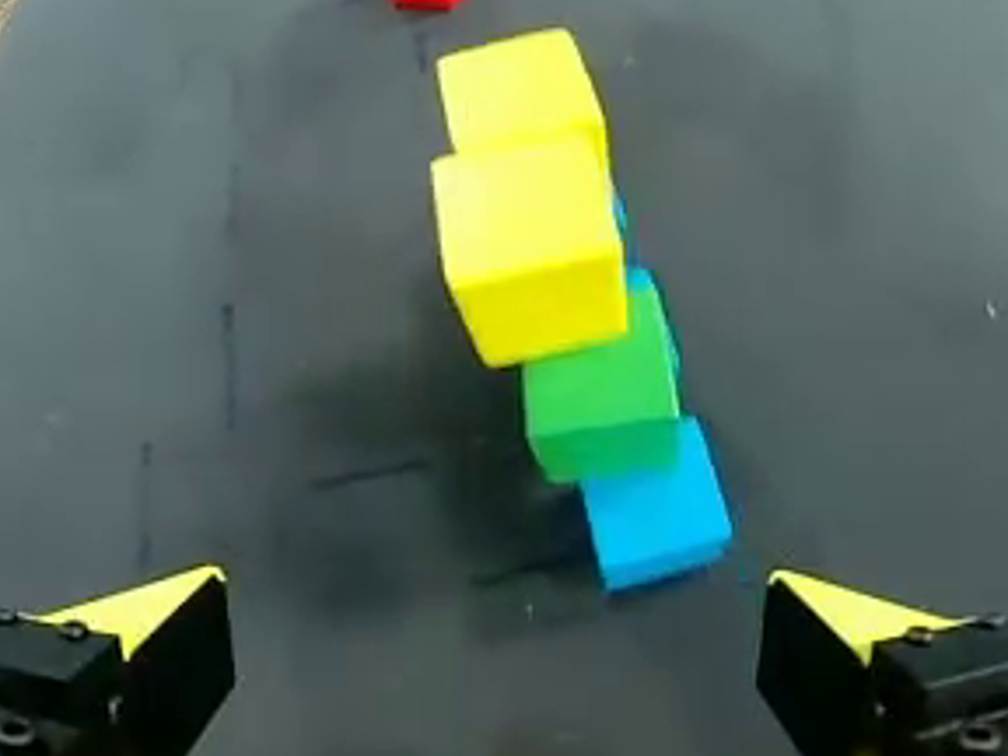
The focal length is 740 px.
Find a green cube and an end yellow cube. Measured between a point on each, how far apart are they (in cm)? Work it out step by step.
Green cube: pixel (593, 404), depth ≈ 14.1 cm
End yellow cube: pixel (516, 89), depth ≈ 14.7 cm
Offset across the image ≈ 6.5 cm
Depth offset = 14.7 - 14.1 = 0.6 cm
Straight-line distance = √(offset across the image² + depth offset²) = √(6.5² + 0.6²) = 6.5 cm
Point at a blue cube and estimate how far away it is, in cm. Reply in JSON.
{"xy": [656, 523], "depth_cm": 15.4}
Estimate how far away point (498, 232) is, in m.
0.128
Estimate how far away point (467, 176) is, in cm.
13.7
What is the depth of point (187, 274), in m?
0.258
